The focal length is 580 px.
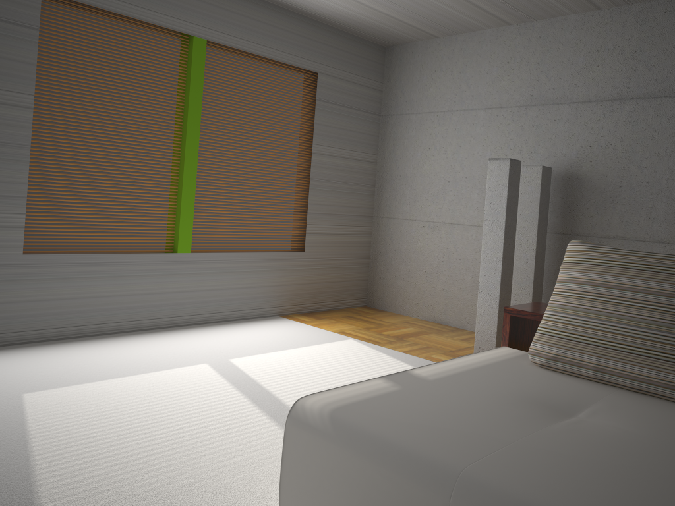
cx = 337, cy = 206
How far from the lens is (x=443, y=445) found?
1.72 m

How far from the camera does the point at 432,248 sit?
253 inches

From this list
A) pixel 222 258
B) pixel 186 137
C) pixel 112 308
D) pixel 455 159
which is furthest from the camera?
pixel 455 159

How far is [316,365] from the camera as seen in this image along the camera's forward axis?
4.33 metres

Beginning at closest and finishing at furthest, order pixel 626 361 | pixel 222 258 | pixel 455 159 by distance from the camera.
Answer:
1. pixel 626 361
2. pixel 222 258
3. pixel 455 159

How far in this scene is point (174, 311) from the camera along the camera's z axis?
5.18 meters

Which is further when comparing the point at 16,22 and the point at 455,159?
the point at 455,159

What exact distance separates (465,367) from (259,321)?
11.1 feet

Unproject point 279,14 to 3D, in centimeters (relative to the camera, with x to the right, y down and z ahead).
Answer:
(-58, -193, 583)

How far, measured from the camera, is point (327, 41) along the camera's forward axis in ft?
20.8

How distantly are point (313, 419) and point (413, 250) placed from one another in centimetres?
475

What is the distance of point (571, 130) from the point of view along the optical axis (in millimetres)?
5404

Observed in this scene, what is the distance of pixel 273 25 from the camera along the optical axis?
5796mm

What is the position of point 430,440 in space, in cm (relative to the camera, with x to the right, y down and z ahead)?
(28, 71, 176)

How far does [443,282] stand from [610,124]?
2.30 meters

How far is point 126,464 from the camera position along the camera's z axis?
2.56m

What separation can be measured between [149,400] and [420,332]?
10.1ft

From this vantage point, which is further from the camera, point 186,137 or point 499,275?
point 186,137

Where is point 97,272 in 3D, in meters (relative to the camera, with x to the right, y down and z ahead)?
(-1.92, 0.53, 4.66)

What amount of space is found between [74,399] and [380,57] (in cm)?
507

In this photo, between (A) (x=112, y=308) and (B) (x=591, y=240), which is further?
(B) (x=591, y=240)

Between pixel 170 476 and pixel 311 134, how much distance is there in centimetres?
434

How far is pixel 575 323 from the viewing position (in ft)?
8.67
